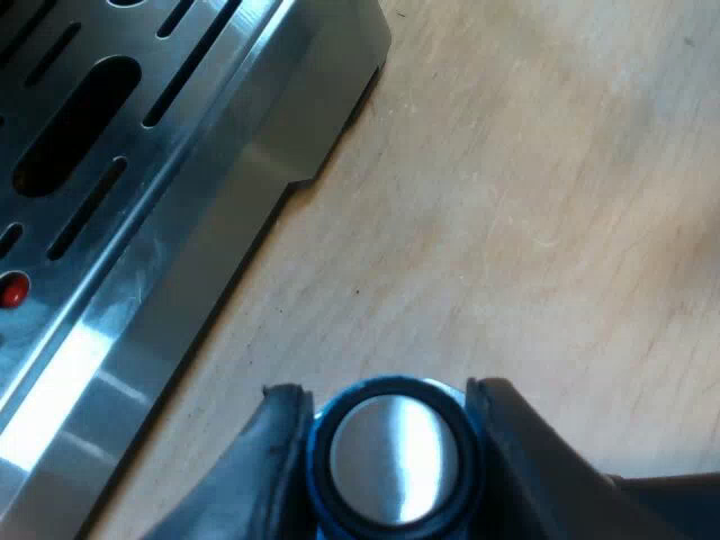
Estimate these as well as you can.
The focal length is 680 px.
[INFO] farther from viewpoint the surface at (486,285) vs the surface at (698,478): The surface at (486,285)
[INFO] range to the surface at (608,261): 235 mm
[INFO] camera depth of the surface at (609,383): 218 mm
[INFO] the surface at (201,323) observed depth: 209 mm
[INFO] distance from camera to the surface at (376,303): 237 mm
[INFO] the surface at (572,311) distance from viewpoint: 229 mm
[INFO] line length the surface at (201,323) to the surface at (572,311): 121 mm
